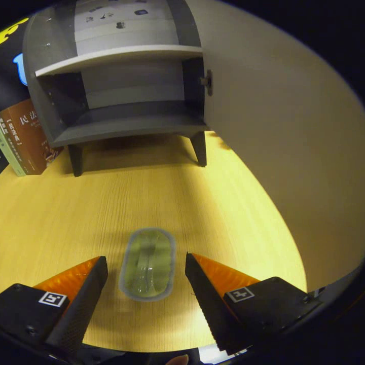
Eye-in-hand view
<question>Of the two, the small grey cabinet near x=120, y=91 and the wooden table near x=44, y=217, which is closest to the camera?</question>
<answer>wooden table</answer>
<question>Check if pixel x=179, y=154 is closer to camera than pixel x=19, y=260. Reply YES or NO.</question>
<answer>NO.</answer>
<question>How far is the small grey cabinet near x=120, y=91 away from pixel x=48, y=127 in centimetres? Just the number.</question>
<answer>33.4</answer>
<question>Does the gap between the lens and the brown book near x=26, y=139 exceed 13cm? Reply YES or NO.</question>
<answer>YES.</answer>
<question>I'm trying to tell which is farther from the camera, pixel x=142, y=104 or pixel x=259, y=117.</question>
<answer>pixel x=142, y=104</answer>
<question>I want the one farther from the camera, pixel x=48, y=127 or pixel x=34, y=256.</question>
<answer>pixel x=48, y=127</answer>
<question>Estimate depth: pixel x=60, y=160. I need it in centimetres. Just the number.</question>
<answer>42.3</answer>
